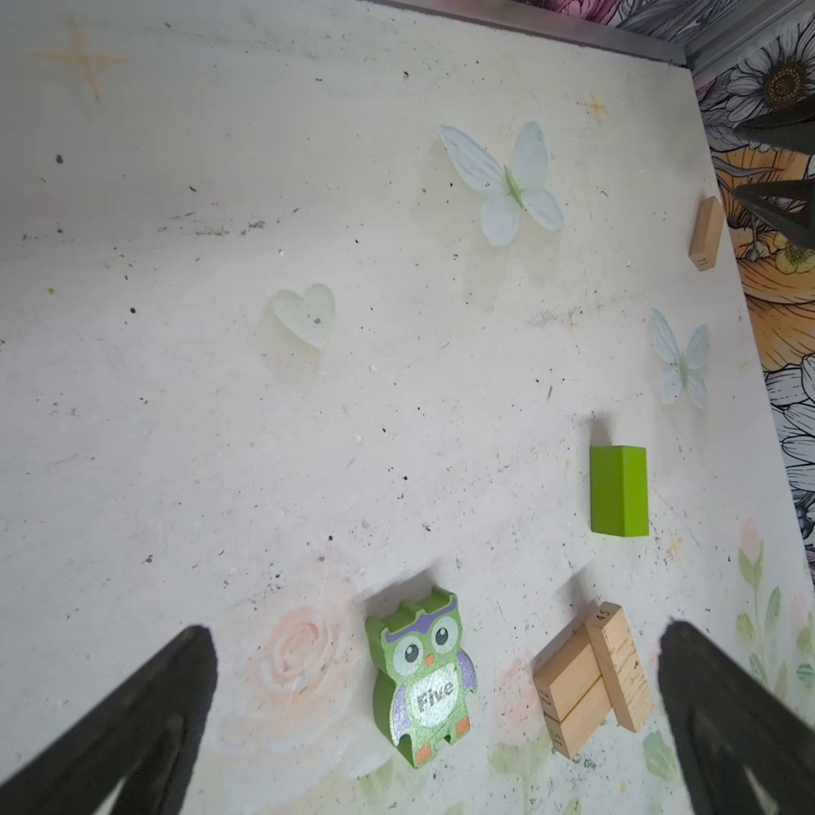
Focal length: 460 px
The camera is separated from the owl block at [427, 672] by 23.9 centimetres.
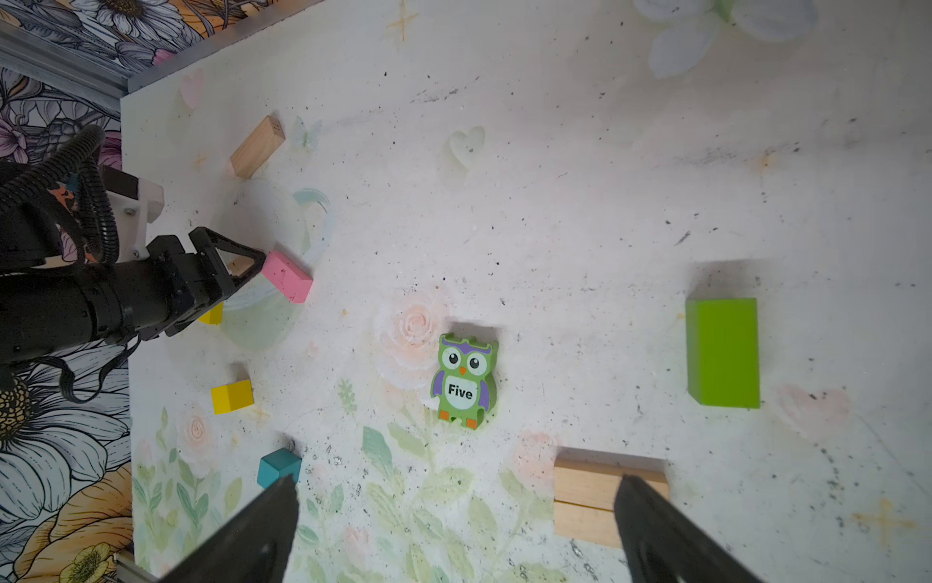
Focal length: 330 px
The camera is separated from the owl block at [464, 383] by 27.2 centimetres.
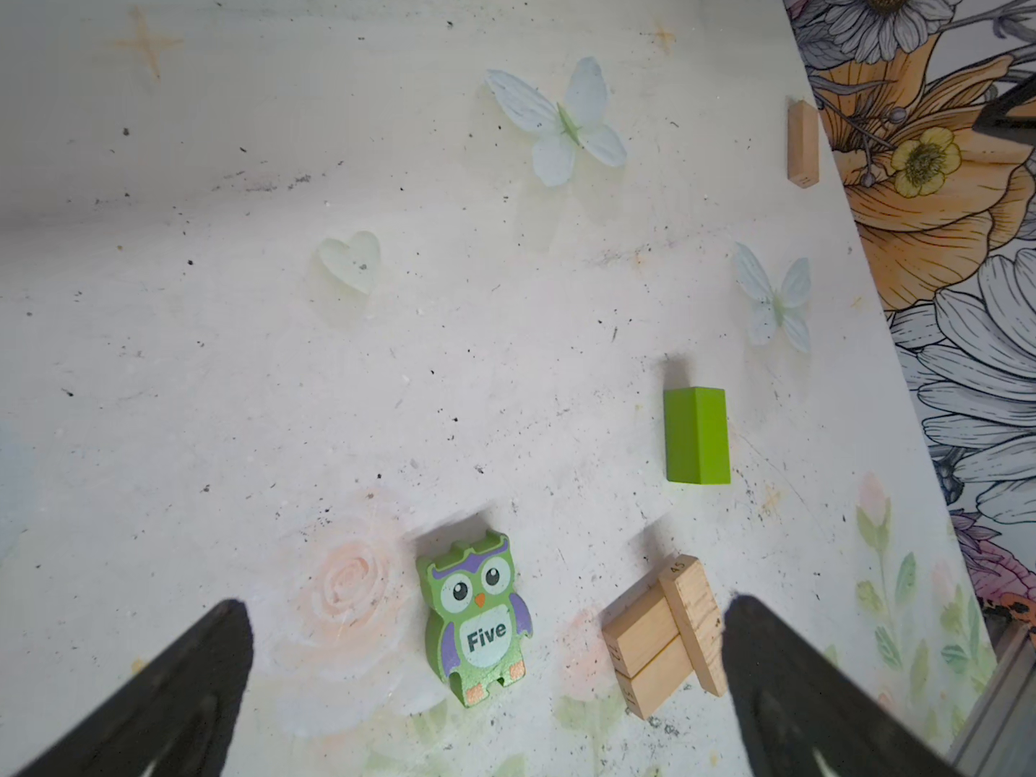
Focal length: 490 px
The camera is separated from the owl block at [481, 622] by 25.2 centimetres.
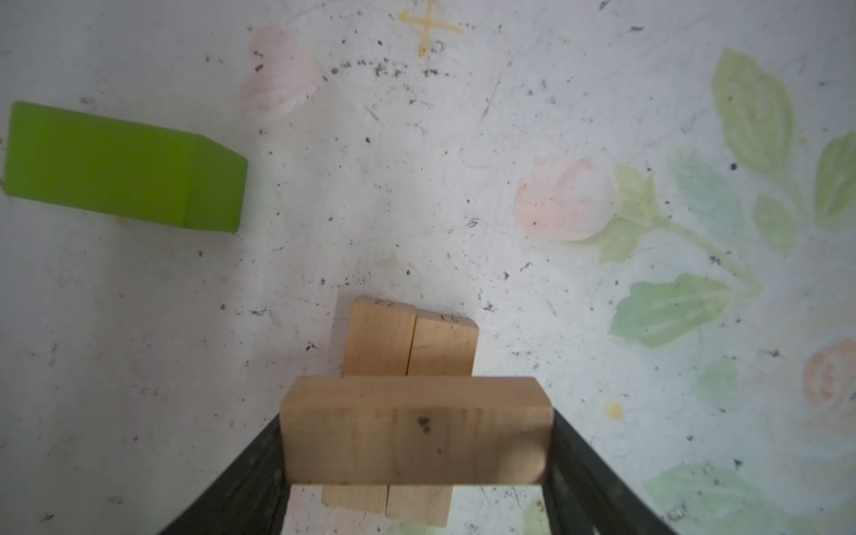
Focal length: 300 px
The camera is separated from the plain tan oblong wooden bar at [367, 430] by 8.2 centimetres.
